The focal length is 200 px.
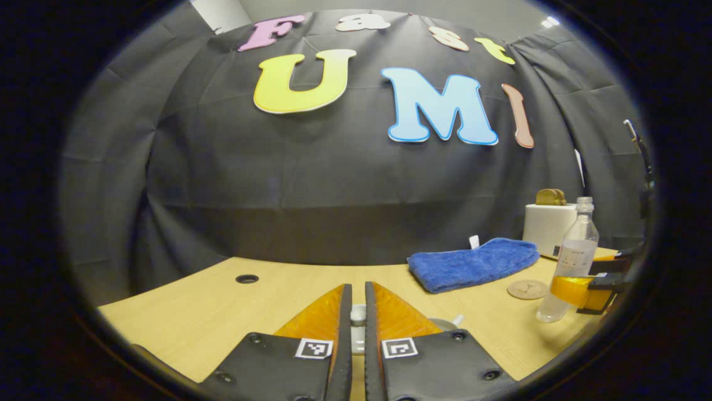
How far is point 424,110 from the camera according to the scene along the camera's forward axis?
0.53m

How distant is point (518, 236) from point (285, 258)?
774 mm

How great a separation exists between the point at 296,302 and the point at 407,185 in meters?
0.42

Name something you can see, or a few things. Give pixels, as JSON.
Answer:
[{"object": "round tan coaster", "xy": [527, 289]}]

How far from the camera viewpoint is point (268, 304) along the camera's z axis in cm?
29.0

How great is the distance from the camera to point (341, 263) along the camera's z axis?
538mm

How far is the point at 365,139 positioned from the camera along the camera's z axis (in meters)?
0.53

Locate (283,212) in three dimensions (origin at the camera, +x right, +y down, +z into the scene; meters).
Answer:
(-0.198, 0.039, 0.525)

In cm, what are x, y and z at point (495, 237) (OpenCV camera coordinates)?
(45.4, 14.1, 52.9)

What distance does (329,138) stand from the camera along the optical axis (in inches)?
20.94

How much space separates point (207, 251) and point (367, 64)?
911 mm

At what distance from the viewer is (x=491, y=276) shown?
0.34 meters

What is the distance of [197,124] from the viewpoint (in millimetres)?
479

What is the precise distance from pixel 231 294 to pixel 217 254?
0.31m

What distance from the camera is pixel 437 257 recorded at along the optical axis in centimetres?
46.2
